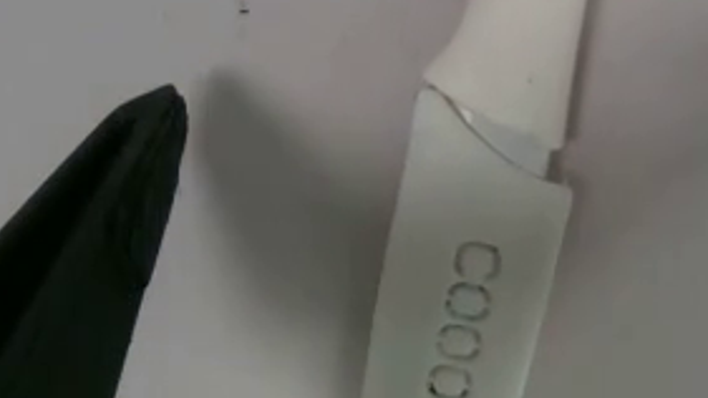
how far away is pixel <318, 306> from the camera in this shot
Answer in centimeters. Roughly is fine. 13 cm from the camera.
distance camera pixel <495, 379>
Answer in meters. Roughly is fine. The depth is 0.13 m.
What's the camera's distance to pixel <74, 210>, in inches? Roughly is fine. Looks like 4 in.
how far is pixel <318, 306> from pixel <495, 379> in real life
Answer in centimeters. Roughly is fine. Somewhere around 3 cm.
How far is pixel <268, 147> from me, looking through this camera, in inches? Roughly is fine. It's about 5 in away.
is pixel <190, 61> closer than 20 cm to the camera yes
